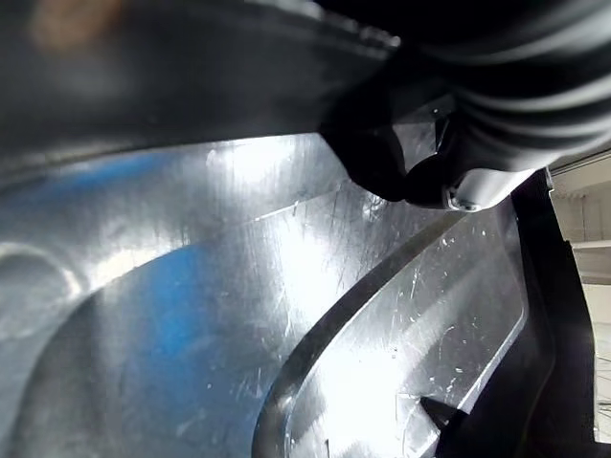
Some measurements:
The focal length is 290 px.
> camera to pixel (158, 73) distance pls
1. 3.8cm
2. 7.9cm
2
> Determine whether pixel (466, 198) is positioned at a distance of less than 4cm from the camera.
1. No
2. Yes
1
> How far off is pixel (151, 318) from whoever took this picture?
1. 7.1cm
2. 4.3cm
3. 11.8cm
3
> What's the range from the camera to pixel (74, 171)?
1. 15.0cm
2. 10.5cm
3. 21.4cm
2
